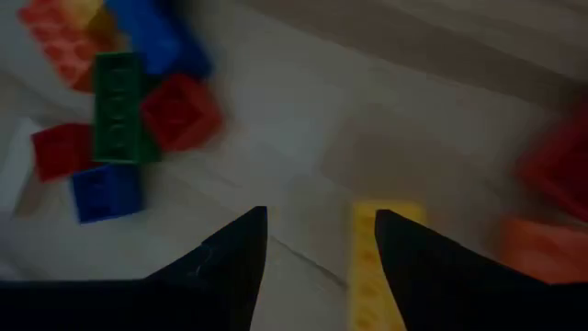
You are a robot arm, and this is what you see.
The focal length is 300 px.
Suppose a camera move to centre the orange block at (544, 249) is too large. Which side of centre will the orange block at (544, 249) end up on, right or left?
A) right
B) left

B

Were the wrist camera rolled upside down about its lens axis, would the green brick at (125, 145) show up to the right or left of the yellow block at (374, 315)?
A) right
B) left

A

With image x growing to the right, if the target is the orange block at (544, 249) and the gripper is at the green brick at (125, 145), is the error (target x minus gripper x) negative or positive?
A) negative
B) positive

B

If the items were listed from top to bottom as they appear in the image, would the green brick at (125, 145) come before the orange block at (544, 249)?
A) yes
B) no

A

